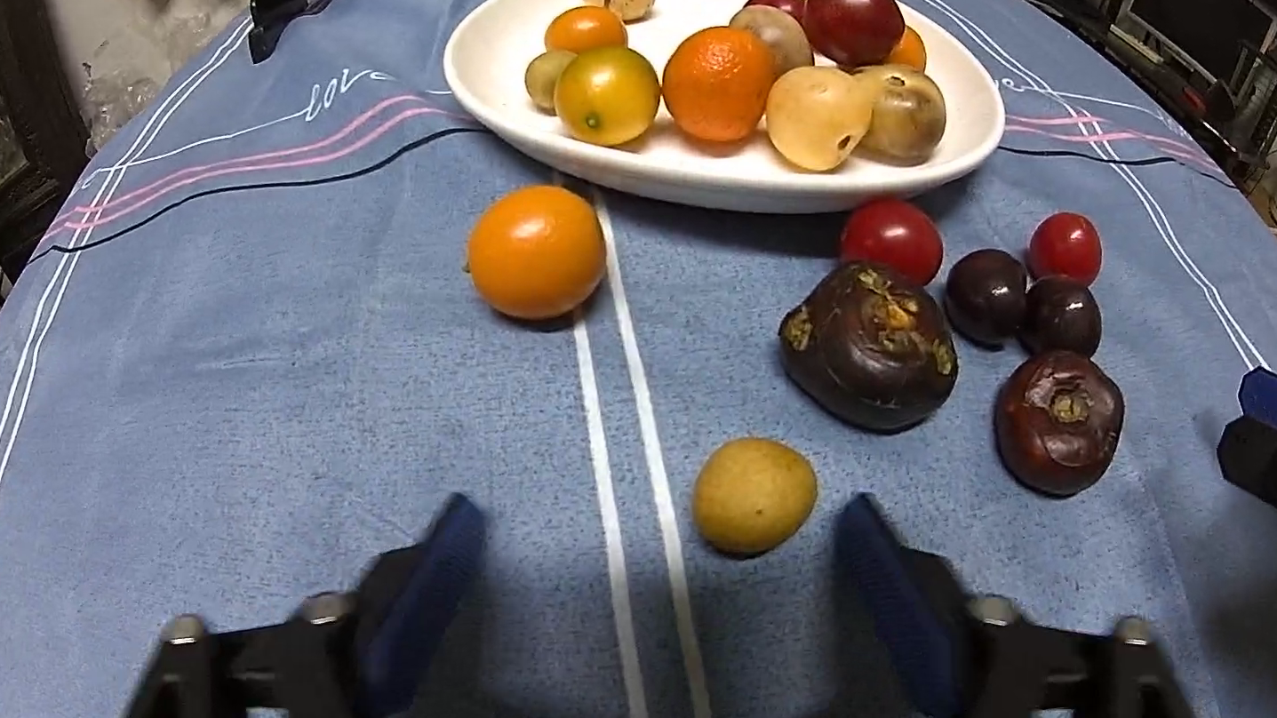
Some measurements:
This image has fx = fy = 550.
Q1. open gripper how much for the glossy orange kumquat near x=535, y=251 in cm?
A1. Maybe 3.7 cm.

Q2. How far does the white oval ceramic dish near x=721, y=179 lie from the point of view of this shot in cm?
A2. It's about 14.4 cm away.

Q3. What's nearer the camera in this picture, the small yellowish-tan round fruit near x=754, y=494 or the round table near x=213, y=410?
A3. the small yellowish-tan round fruit

